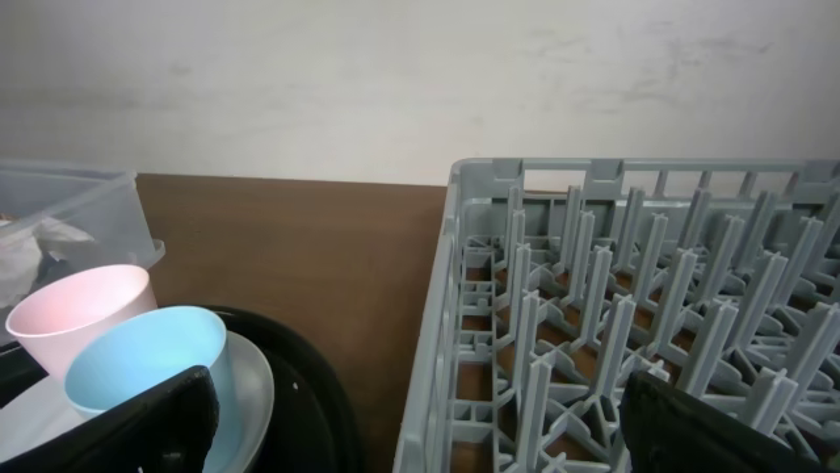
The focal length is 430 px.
Query: Hit the blue cup at [167, 340] sideways toward the nearest side edge of the frame. Which way is that, right or left?
(A) left
(B) right
Result: (A) left
Query: Moving sideways, through which edge could the blue cup at [167, 340] leave the frame after the shorter trip: left or right?
(A) left
(B) right
Result: (A) left
